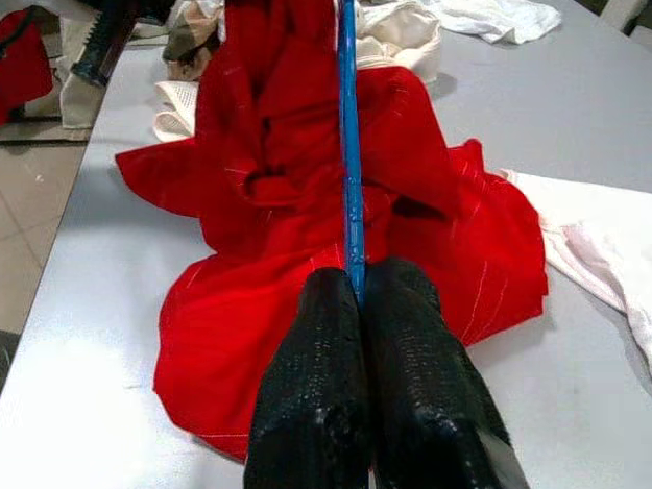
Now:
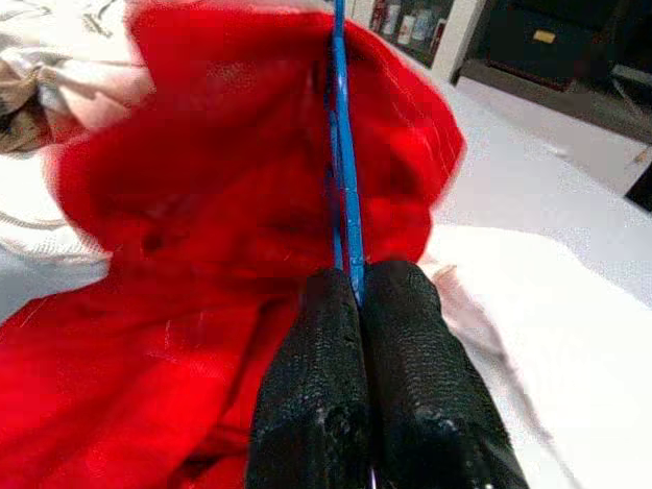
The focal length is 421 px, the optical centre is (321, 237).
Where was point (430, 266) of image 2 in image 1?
[559, 218]
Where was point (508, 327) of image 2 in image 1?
[639, 289]
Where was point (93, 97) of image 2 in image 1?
hidden
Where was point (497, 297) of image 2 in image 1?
[631, 258]
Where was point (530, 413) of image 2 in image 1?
[648, 373]
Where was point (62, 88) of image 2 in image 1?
hidden
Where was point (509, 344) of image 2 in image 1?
[636, 304]
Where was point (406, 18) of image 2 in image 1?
out of view
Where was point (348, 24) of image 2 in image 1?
out of view
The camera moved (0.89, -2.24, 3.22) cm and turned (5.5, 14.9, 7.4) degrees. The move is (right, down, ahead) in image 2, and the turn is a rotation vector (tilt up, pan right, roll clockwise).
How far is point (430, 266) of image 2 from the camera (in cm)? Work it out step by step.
Same point in image 1: (559, 218)
Lens distortion: small
Without the rotation = (559, 218) rotated by (-5.5, -14.9, -7.4) degrees = (429, 238)
Parallax in y = 238 - 266 = -28 px
Pixels from centre = 238 - 237 = 1 px
Depth = (focal length * move down - pixels from centre * move ahead) / parallax = (421 * (-2.24) - 1 * 3.22) / (-28) = (-943.04 - 3.22) / (-28) = -946.26 / (-28) = 33.8 cm
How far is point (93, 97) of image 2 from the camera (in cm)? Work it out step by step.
Same point in image 1: hidden, so can't triangulate
Depth ≈ 34.6 cm
